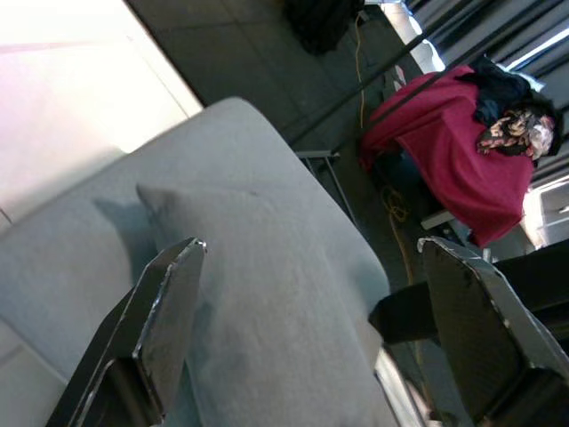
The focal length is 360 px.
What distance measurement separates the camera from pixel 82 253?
37.8cm

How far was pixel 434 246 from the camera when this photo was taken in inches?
4.28

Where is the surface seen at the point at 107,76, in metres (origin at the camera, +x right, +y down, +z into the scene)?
(-0.482, -0.363, 0.964)

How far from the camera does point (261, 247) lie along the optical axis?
1.370 ft

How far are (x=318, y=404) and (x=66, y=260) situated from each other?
29.6 cm

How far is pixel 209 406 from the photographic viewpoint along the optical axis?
12.69 inches

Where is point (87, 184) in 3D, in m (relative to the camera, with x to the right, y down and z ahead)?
(-0.233, -0.033, 0.421)

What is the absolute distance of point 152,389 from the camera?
0.074m

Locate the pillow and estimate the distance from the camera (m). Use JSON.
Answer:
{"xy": [250, 293], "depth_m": 0.376}

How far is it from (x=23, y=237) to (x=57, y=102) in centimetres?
63.2

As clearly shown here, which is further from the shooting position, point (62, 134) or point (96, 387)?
point (62, 134)

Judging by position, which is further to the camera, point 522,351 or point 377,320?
point 377,320

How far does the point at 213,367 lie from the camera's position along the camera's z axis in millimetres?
329

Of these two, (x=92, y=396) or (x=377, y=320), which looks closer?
(x=92, y=396)

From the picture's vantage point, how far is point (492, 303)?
79 mm

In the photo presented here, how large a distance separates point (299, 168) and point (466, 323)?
689 mm

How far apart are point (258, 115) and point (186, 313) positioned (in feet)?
2.275

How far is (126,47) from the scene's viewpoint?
1062mm
